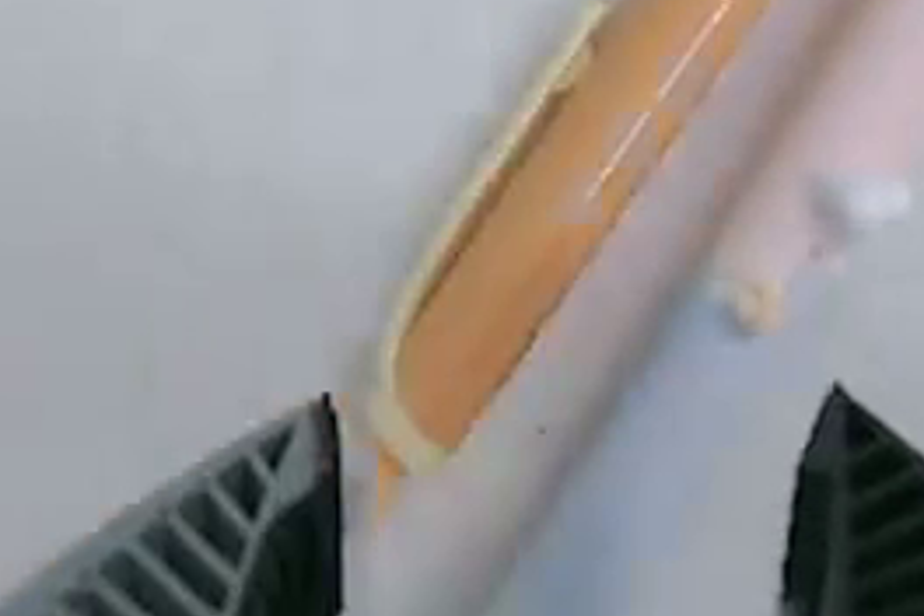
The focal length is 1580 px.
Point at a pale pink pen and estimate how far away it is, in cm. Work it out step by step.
Position in the image: (827, 183)
Edges: (781, 119), (909, 205)
Size in the image = √((909 − 781)² + (205 − 119)²) = 154 px
True size ≈ 1.6 cm
Depth = focal length × true size ÷ size in the image = 1580 × 1.6 ÷ 154 = 16.4 cm
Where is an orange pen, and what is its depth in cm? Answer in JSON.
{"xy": [624, 89], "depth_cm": 16.0}
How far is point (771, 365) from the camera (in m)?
0.17
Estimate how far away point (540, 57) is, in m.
0.17
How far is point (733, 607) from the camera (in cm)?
16.4
